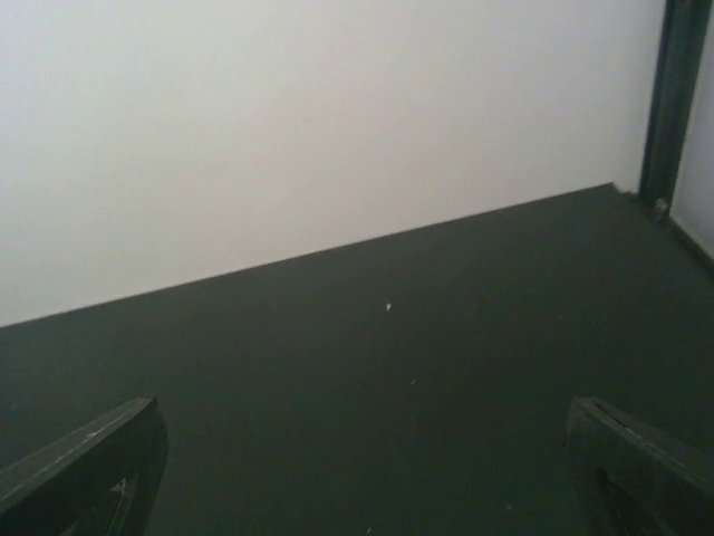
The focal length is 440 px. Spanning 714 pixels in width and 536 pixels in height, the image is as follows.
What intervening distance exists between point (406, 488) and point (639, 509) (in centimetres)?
30.7

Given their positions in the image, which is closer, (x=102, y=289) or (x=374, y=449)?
(x=374, y=449)

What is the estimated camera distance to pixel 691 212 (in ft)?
1.66

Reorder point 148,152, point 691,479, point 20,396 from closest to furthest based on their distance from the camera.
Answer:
point 691,479, point 148,152, point 20,396

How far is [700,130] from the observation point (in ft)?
1.53

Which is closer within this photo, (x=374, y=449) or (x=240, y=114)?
(x=374, y=449)

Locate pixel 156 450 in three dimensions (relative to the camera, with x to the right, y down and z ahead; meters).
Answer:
(-0.042, 0.039, 0.092)

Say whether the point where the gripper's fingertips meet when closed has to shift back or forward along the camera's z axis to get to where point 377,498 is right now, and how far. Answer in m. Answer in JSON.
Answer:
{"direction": "forward", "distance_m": 0.257}

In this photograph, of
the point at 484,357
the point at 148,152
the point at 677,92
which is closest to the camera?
the point at 484,357

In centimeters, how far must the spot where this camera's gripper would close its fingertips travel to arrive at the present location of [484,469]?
29.8

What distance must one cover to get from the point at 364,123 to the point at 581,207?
0.957 ft

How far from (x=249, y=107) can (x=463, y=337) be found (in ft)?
1.17

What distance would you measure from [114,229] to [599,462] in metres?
0.67

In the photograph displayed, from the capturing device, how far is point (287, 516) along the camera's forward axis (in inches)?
14.30

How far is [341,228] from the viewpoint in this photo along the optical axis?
615 millimetres

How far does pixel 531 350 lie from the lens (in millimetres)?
414

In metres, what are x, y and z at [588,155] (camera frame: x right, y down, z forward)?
(0.296, -0.142, 0.543)

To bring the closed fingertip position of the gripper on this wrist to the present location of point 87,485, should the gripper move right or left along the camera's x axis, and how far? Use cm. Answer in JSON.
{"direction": "left", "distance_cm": 4.6}

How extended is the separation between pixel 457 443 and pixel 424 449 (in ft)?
0.09

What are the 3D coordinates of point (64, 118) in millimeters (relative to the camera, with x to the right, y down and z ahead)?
(-351, -183, 526)

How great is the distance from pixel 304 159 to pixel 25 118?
343 mm

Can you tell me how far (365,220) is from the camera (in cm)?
60.7

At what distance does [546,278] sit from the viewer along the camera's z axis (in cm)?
47.5

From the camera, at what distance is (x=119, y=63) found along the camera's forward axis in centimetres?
48.5

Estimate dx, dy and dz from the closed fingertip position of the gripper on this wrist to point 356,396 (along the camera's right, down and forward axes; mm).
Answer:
(1, 93, 337)

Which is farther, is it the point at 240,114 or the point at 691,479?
the point at 240,114

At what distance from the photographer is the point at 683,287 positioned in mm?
416
